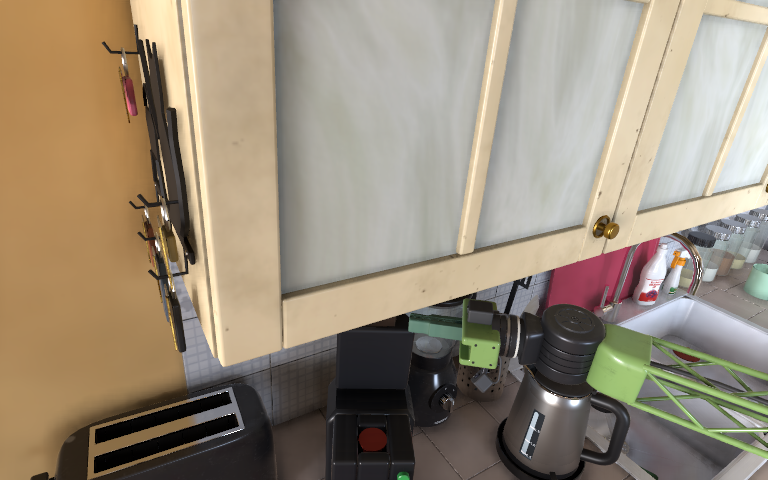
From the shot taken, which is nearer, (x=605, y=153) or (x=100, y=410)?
(x=605, y=153)

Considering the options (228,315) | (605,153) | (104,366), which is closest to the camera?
(228,315)

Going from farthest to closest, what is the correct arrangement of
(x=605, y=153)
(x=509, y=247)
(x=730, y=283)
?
(x=730, y=283) > (x=605, y=153) > (x=509, y=247)

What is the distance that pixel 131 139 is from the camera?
62.3 cm

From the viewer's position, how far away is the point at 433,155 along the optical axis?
47.9 cm

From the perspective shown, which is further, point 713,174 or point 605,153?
point 713,174

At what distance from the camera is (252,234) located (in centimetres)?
39.3

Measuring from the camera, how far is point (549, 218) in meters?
0.64

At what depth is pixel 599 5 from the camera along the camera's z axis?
0.52 m

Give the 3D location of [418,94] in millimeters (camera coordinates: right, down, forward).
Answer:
(34, -142, 439)

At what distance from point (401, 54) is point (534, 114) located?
0.677 feet

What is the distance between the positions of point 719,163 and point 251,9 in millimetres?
887

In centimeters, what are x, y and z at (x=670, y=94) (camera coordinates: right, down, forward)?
(41.7, -21.2, 65.3)

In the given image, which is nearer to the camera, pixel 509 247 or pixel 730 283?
pixel 509 247

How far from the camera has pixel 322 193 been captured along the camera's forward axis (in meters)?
0.43

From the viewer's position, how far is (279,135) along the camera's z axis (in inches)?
15.02

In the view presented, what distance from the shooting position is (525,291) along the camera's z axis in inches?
50.61

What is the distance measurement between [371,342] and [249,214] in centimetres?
38.9

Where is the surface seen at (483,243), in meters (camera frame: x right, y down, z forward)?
(0.129, 0.005, 0.581)

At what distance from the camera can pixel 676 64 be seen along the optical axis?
24.83 inches

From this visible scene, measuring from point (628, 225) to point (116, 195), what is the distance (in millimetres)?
794

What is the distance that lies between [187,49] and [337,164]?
0.508 ft

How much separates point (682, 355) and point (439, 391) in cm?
110.9
